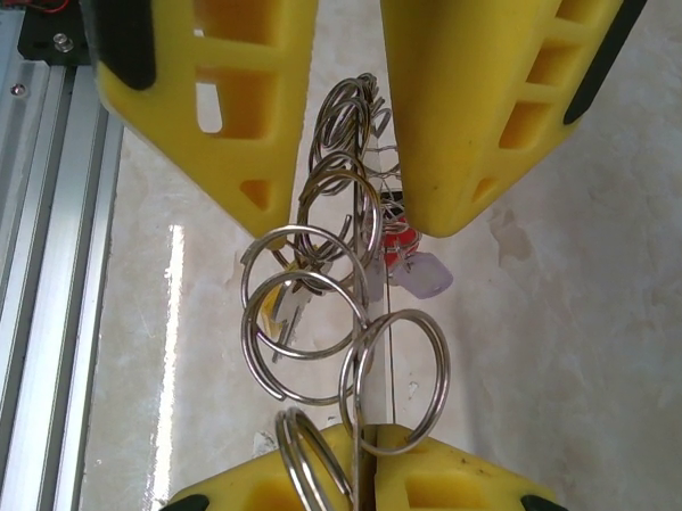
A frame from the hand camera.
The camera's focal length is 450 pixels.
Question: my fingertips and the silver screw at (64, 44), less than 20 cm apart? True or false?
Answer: false

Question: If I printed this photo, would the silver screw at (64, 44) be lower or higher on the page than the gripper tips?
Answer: higher

